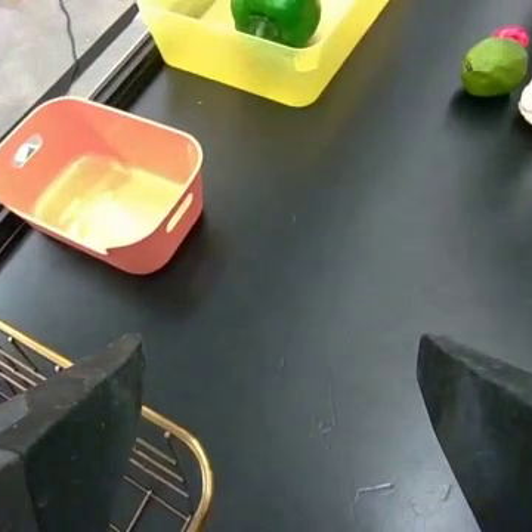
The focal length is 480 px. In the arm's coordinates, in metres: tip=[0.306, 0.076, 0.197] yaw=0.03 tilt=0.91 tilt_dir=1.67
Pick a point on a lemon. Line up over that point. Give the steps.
Lemon: pixel (497, 58)
Where the gripper would land: (290, 483)
Offset right in the picture ≈ 0.182 m
Offset up in the picture ≈ 0.299 m
Picture right, in the arm's axes = (cos(yaw), sin(yaw)) = (cos(0.03), sin(0.03)) = (1.000, 0.030)
Picture up, in the arm's axes = (-sin(yaw), cos(yaw)) = (-0.030, 1.000)
Move = offset right × picture right + offset up × picture up = 0.182 × (1.000, 0.030) + 0.299 × (-0.030, 1.000) = (0.173, 0.304) m
New position = tip + move = (0.306, 0.076) + (0.173, 0.304) = (0.479, 0.380) m
Length of the move = √(0.173² + 0.304²) = 0.350 m
Lined up already (within 0.02 m)? 0.350 ≥ 0.02, so no
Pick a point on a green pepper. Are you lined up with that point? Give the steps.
Green pepper: pixel (260, 22)
Where the gripper would land: (290, 483)
Offset right in the picture ≈ -0.004 m
Offset up in the picture ≈ 0.369 m
Picture right, in the arm's axes = (cos(yaw), sin(yaw)) = (cos(0.03), sin(0.03)) = (1.000, 0.030)
Picture up, in the arm's axes = (-sin(yaw), cos(yaw)) = (-0.030, 1.000)
Move = offset right × picture right + offset up × picture up = -0.004 × (1.000, 0.030) + 0.369 × (-0.030, 1.000) = (-0.015, 0.369) m
New position = tip + move = (0.306, 0.076) + (-0.015, 0.369) = (0.291, 0.445) m
Length of the move = √((-0.015)² + 0.369²) = 0.369 m
Lined up (within 0.02 m)? 0.369 ≥ 0.02, so no
